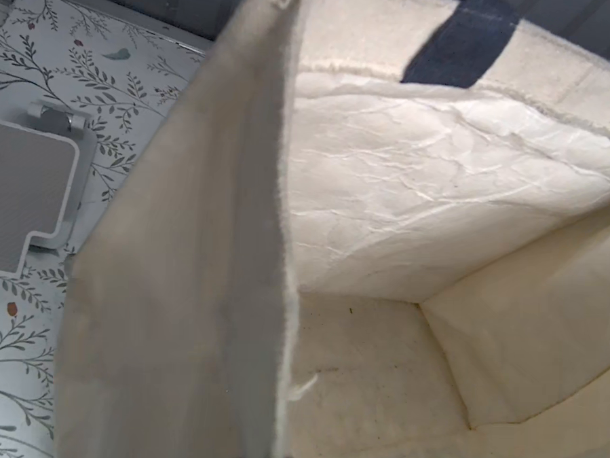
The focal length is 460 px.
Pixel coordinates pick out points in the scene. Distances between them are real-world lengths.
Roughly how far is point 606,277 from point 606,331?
0.031 meters

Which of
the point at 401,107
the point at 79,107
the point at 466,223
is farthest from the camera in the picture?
the point at 79,107

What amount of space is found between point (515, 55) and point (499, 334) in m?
0.227

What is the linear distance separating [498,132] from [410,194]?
0.049 metres

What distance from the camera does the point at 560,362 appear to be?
31.2 centimetres

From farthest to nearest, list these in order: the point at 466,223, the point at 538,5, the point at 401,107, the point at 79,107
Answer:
the point at 538,5 > the point at 79,107 > the point at 466,223 > the point at 401,107

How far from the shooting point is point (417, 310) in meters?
0.397

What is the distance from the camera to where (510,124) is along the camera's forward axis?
0.204 m

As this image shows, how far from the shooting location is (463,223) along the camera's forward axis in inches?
10.98

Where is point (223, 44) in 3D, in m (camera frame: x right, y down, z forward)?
(-0.020, -0.042, 0.108)

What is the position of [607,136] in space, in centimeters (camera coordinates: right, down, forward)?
(14.0, -4.1, 23.0)

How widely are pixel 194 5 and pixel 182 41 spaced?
0.140 feet

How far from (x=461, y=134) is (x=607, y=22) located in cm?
43.0

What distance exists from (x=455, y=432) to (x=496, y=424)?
0.029 meters

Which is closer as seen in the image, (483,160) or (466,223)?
(483,160)

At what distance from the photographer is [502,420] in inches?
13.43

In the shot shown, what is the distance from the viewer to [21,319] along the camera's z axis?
30.7 cm

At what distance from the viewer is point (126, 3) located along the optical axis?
1.612 ft

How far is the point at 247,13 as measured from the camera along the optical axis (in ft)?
0.351

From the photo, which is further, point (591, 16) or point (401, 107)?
point (591, 16)

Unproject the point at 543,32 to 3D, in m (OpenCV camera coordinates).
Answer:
(0.083, -0.065, 0.170)

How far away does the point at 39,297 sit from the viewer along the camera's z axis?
0.318m
